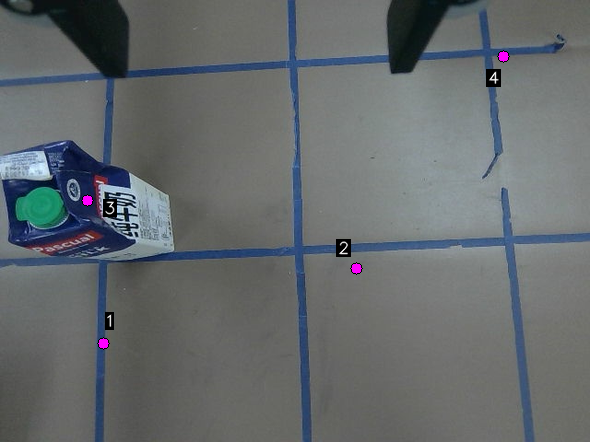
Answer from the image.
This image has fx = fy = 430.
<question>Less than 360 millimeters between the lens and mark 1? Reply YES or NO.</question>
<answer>NO</answer>
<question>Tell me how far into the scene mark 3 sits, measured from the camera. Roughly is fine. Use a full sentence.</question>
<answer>Mark 3 is at a depth of 357 millimeters.</answer>
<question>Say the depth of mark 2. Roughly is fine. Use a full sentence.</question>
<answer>In this image, the depth of mark 2 is roughly 502 millimeters.</answer>
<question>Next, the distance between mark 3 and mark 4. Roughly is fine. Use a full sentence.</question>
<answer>The real-world distance between mark 3 and mark 4 is approximately 512 millimeters.</answer>
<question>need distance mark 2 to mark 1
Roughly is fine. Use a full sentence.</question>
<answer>From mark 2 to mark 1 it is 310 millimeters.</answer>
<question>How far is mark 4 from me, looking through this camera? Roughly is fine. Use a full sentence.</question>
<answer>Seen from the camera, mark 4 lies at a depth of 536 millimeters.</answer>
